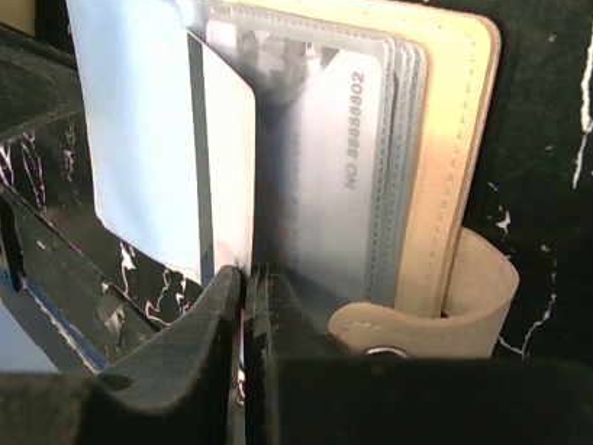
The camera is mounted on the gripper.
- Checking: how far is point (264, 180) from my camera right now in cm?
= 14.1
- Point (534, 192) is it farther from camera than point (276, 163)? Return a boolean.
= False
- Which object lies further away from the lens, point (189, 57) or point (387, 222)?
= point (189, 57)
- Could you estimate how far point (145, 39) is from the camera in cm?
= 16.1
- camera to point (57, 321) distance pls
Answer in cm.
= 34.4
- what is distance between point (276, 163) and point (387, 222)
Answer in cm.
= 3.2
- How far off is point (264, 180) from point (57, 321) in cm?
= 25.5
